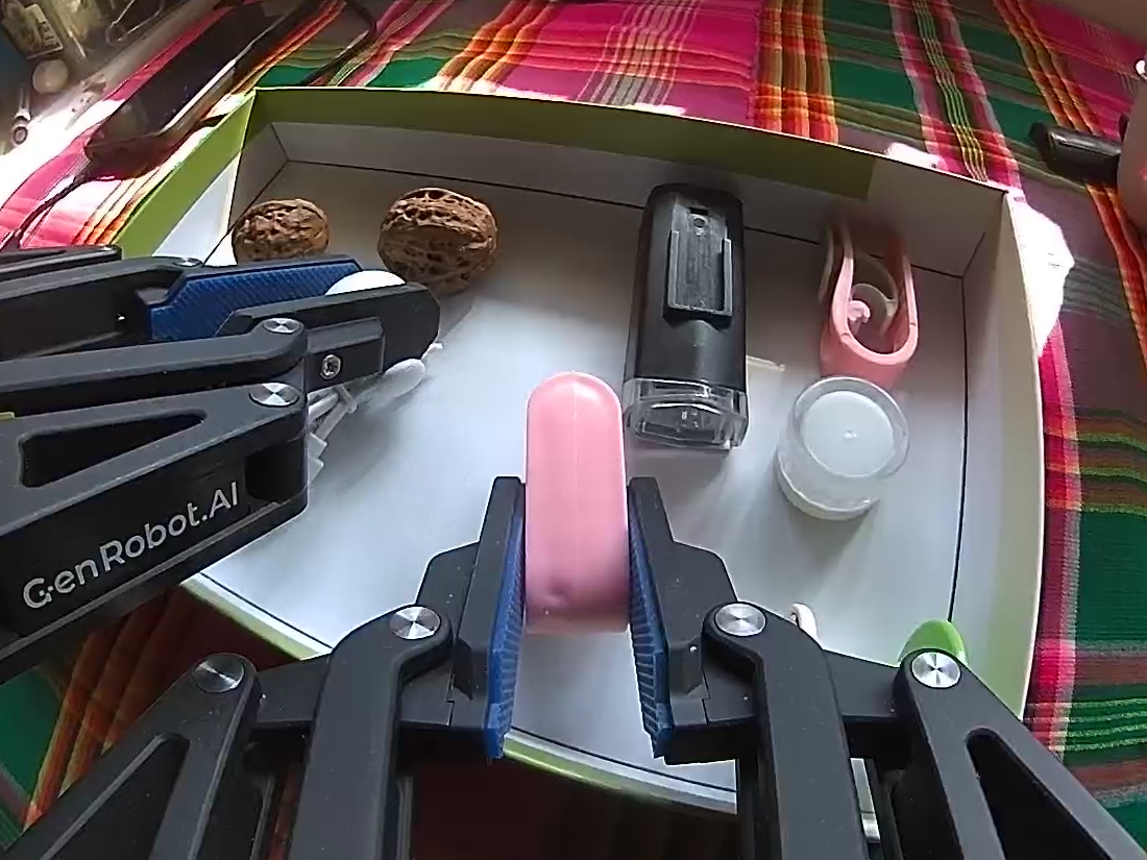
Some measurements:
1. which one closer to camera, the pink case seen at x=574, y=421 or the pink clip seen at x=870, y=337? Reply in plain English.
In the depth comparison of the pink case seen at x=574, y=421 and the pink clip seen at x=870, y=337, the closer one is the pink case.
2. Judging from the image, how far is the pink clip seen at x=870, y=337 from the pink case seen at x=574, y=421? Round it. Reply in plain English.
As the crow flies, the pink clip seen at x=870, y=337 to the pink case seen at x=574, y=421 is 7 centimeters.
